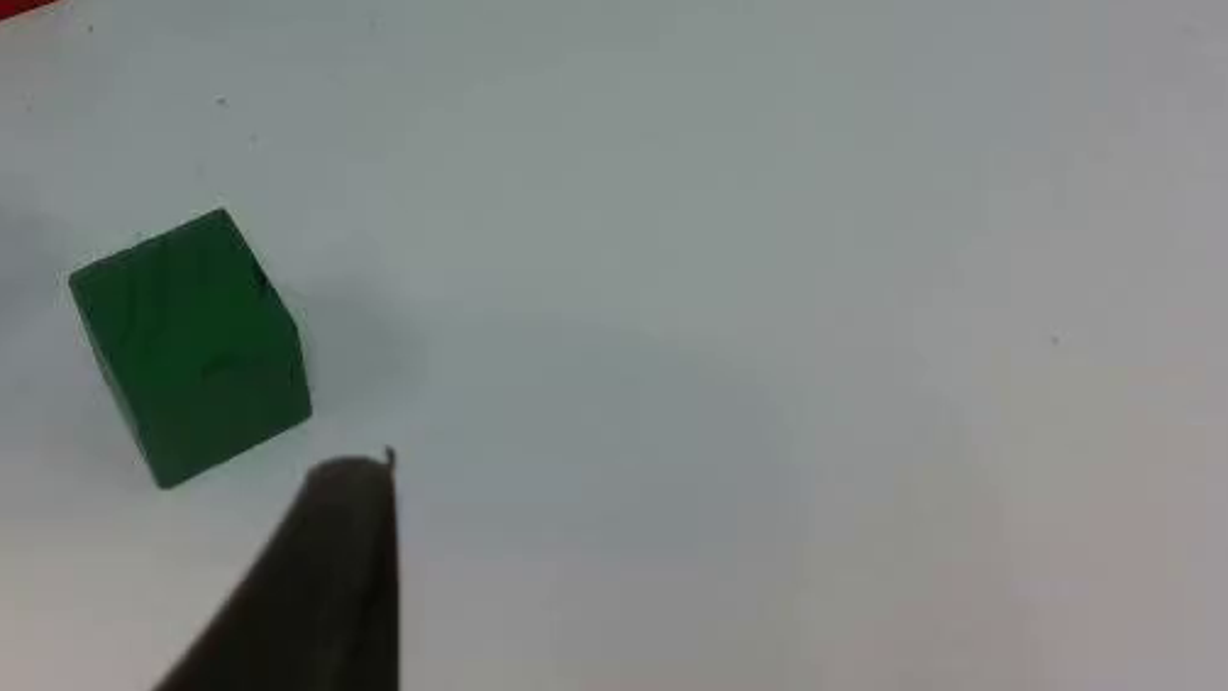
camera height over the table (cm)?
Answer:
38.6cm
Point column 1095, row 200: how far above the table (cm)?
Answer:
0.0cm
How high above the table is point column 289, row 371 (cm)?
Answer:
3.1cm
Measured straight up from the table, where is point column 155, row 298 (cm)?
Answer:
5.0cm
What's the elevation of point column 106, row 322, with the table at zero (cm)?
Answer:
4.9cm
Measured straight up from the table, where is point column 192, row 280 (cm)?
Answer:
5.0cm
